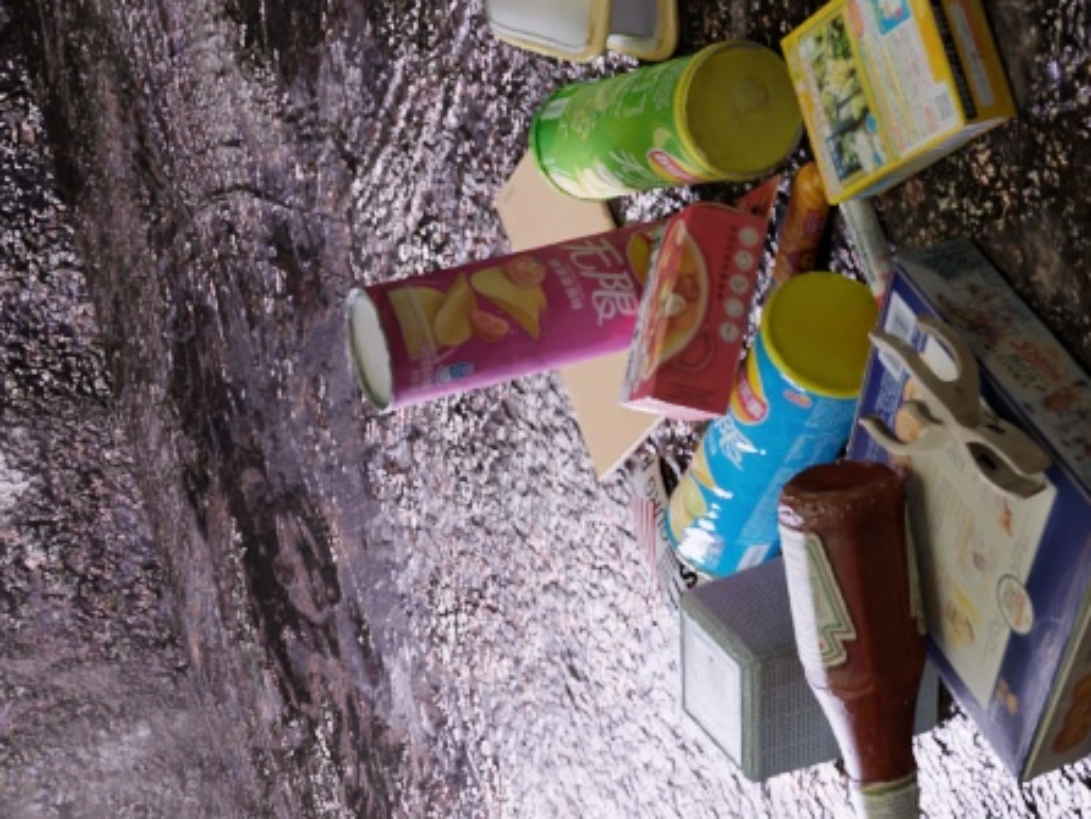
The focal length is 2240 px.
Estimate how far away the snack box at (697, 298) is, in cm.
116.7
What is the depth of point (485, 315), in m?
1.196
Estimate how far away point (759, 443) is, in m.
1.144
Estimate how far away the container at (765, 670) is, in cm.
116.0
